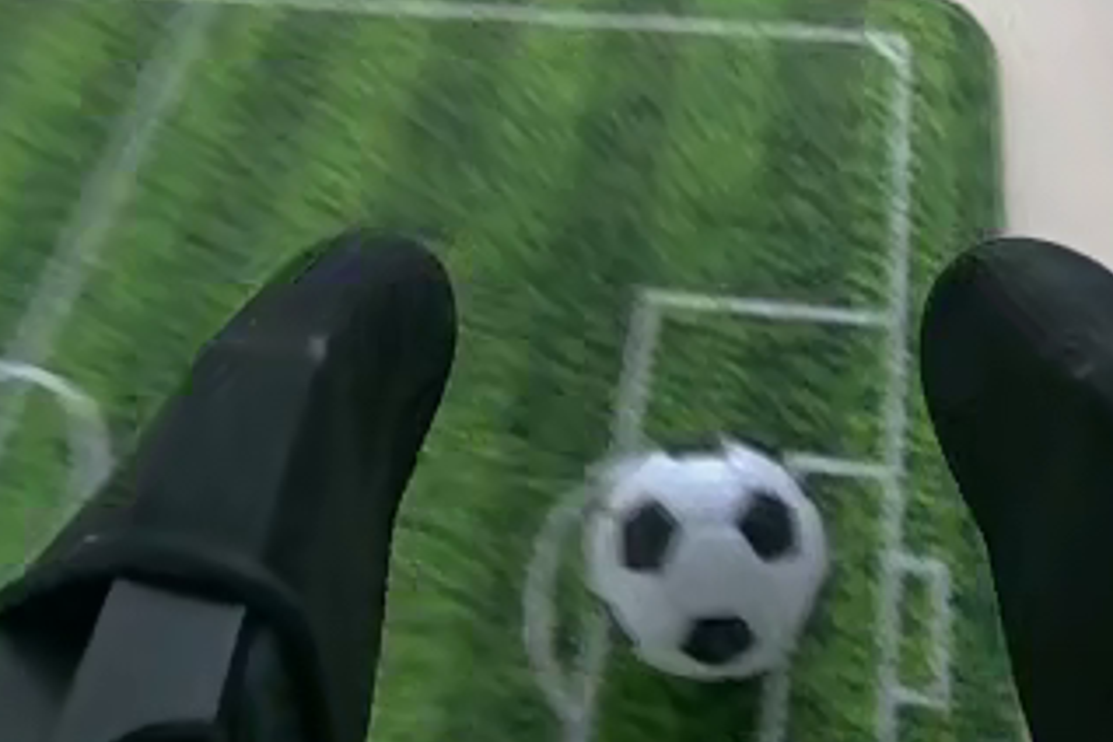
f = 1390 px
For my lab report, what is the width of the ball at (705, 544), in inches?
1.0 inches.
